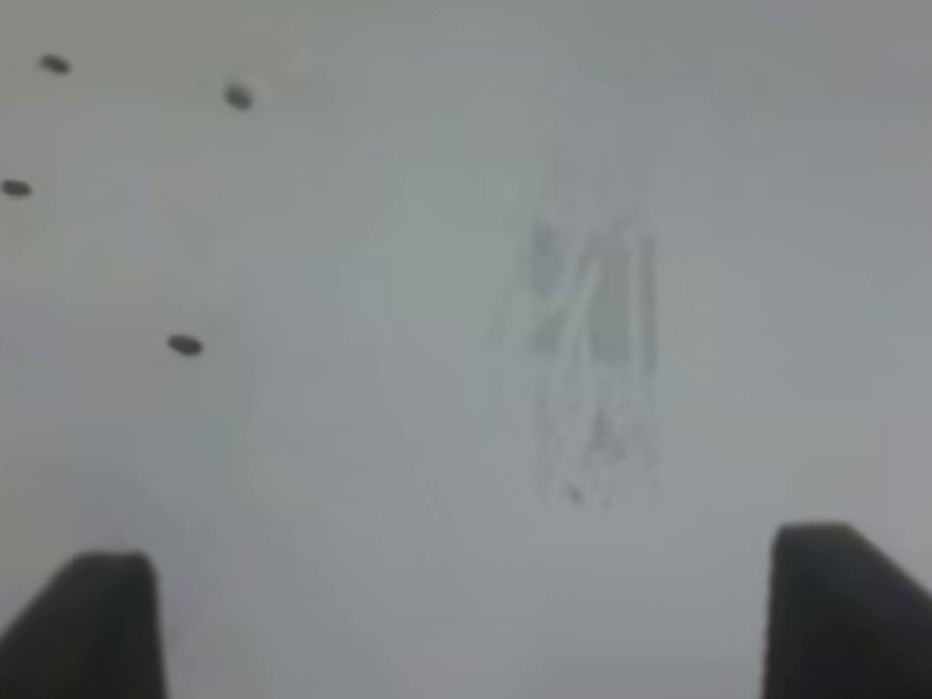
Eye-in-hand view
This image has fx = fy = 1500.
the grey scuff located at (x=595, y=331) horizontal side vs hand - Right.
